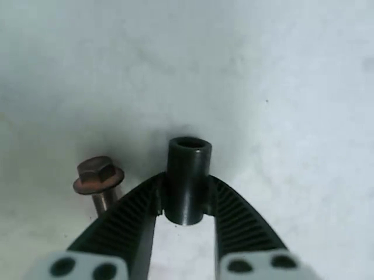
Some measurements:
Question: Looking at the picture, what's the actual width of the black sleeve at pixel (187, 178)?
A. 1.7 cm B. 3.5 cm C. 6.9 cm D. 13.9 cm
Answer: A. 1.7 cm

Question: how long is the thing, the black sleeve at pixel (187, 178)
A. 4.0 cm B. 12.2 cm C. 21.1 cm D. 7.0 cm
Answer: A. 4.0 cm

